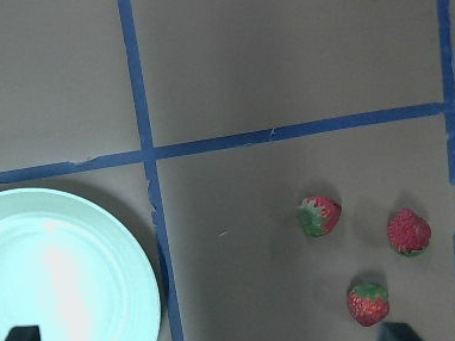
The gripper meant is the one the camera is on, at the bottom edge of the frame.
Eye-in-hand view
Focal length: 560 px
how far is the strawberry at column 366, row 298 in front of gripper along the direction its pointing
Report lengths in mm. Number only.
Answer: 267
find the forward offset of the plate at column 27, row 256 from the fingertips along the gripper's axis
Report lengths in mm. Number only.
Answer: 287
Camera view: the plate at column 27, row 256 left or right of the gripper?
Answer: left
